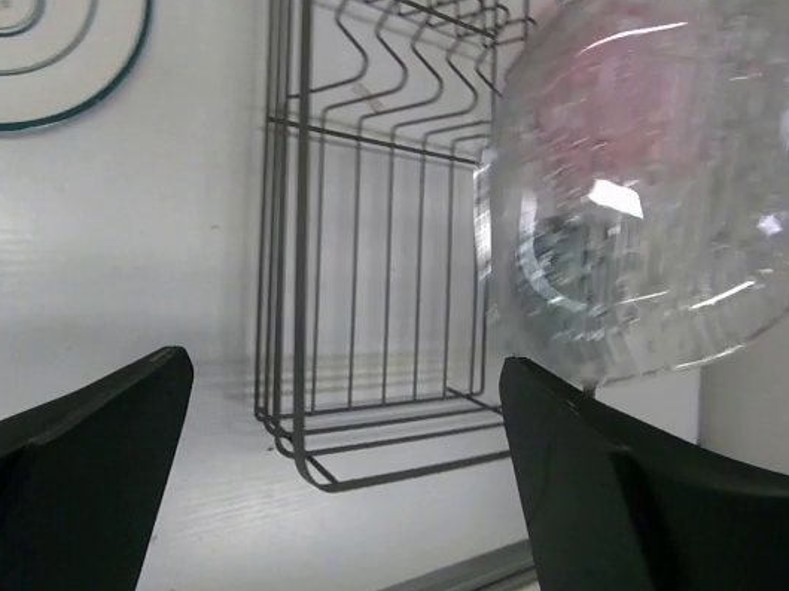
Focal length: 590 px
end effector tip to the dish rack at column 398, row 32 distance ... 38 cm
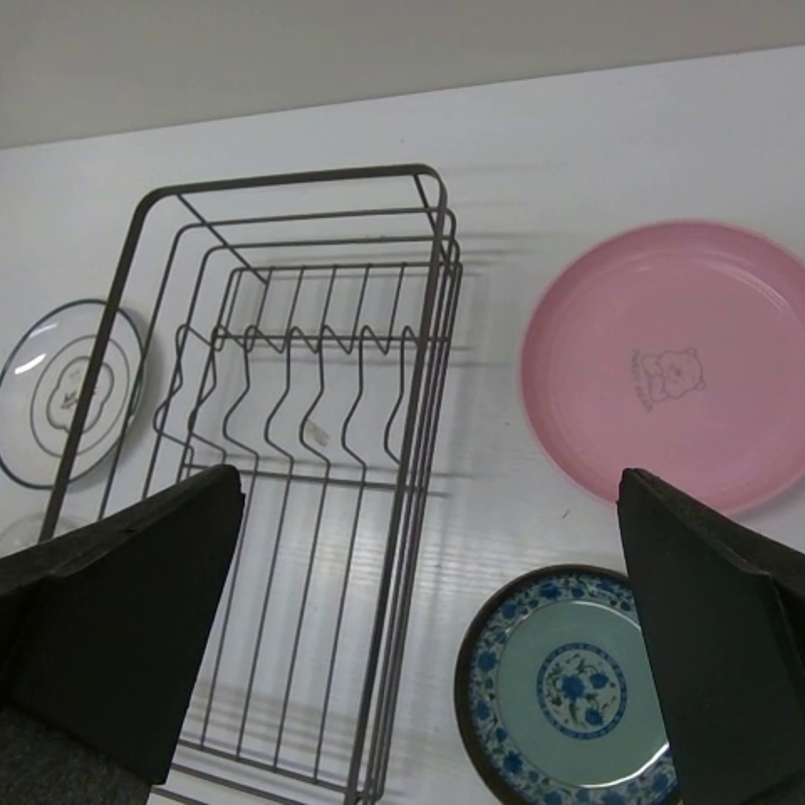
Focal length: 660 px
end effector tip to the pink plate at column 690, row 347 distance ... 33 cm
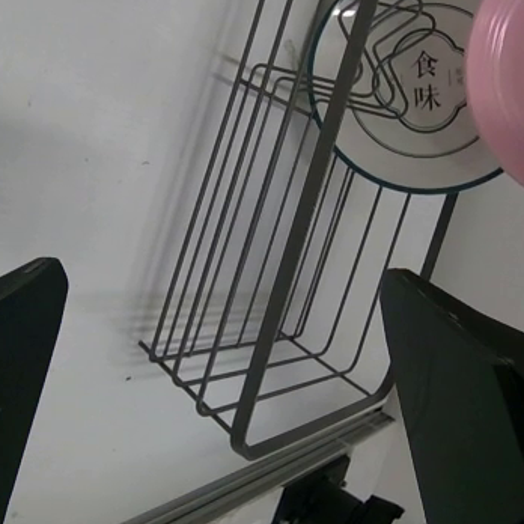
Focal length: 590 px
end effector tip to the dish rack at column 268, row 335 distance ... 18 cm
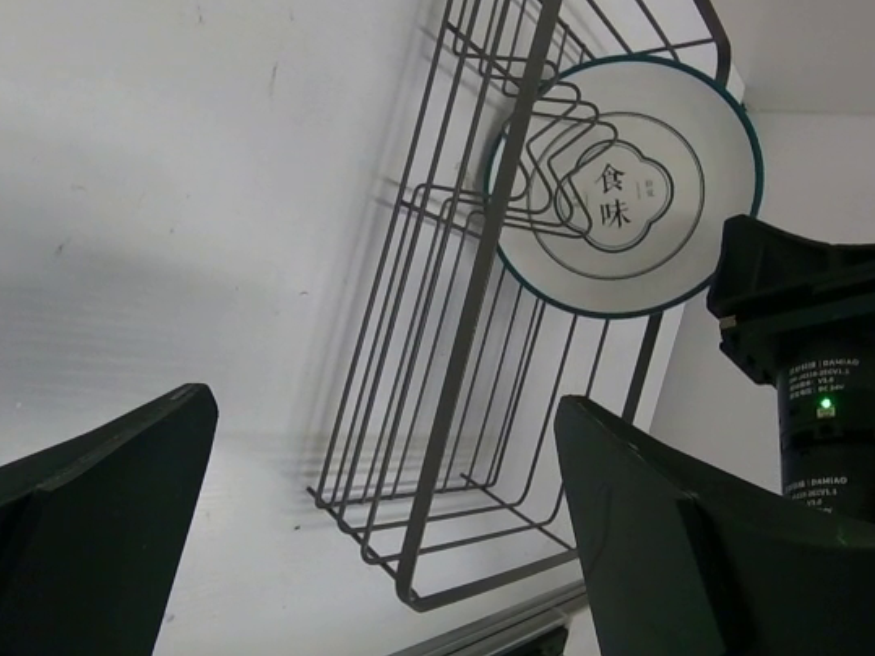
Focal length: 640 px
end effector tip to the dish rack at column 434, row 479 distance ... 17 cm
